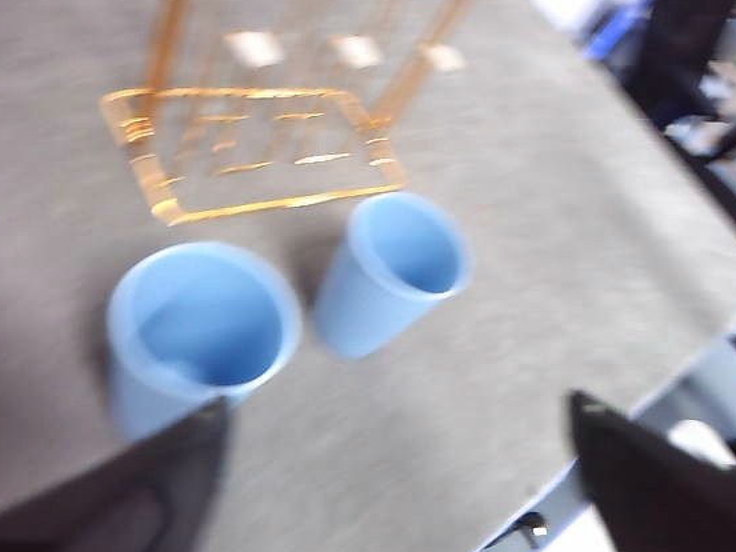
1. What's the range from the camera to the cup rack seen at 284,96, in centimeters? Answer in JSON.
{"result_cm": 58.1}
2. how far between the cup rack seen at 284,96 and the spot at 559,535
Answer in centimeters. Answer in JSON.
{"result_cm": 44.6}
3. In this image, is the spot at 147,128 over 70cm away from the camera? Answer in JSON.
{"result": false}
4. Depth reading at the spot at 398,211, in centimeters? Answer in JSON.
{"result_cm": 41.0}
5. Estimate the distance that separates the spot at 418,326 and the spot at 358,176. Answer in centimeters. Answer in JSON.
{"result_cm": 16.0}
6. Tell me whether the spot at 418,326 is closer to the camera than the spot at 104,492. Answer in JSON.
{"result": false}
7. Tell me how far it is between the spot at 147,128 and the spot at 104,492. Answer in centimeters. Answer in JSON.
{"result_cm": 42.9}
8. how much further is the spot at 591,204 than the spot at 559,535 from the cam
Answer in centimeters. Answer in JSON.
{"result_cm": 27.3}
